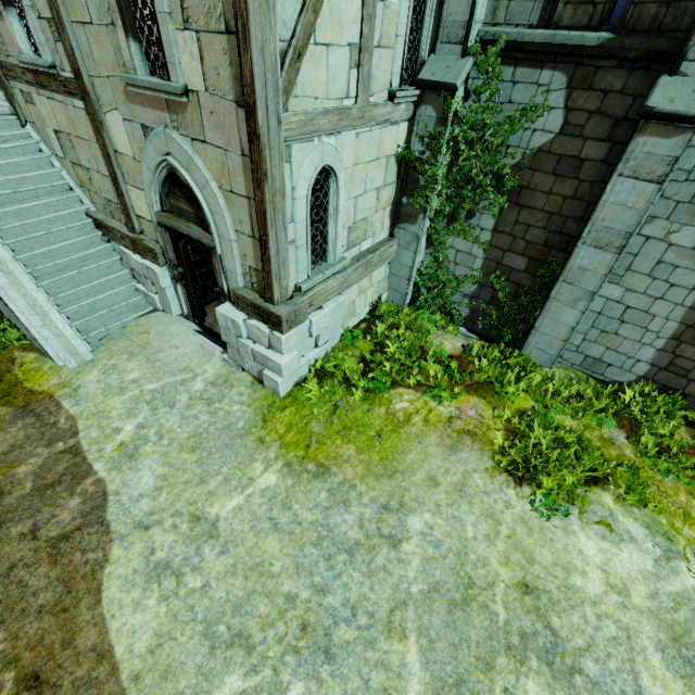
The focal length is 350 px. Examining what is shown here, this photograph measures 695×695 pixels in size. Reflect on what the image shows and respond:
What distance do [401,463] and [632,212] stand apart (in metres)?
5.66

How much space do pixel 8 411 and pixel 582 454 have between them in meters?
10.2

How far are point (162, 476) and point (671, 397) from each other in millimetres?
9459

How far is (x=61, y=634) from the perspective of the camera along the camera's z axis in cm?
411

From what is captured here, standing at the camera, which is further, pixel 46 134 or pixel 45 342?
pixel 46 134

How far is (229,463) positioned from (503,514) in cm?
449

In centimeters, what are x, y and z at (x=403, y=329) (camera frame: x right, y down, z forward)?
(130, -42, 805)

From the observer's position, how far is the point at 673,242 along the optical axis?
599cm

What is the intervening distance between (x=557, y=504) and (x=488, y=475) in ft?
3.40

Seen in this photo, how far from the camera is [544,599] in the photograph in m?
4.62

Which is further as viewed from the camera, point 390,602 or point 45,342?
point 45,342

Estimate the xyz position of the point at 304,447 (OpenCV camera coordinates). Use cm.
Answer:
(-76, 179, 618)

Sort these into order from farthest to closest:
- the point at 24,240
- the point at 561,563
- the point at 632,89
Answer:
the point at 24,240 > the point at 632,89 > the point at 561,563

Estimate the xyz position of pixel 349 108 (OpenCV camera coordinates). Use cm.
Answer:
(3, -375, 545)

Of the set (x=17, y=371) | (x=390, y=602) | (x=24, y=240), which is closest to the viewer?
(x=390, y=602)

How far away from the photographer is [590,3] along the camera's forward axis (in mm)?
5367

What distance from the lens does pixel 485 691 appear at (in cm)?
397

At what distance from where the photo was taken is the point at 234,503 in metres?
5.39

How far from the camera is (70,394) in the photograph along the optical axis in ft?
22.2

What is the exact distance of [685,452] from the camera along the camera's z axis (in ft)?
20.3

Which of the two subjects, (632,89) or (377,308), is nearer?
(632,89)

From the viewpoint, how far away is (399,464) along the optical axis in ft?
19.6

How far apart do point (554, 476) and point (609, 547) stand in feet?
3.64
